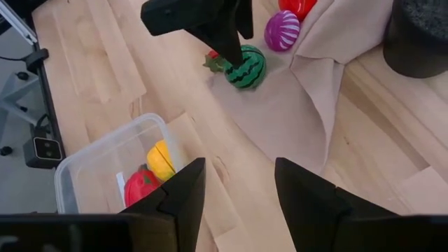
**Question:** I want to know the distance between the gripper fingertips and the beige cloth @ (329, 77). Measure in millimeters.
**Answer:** Roughly 258 mm

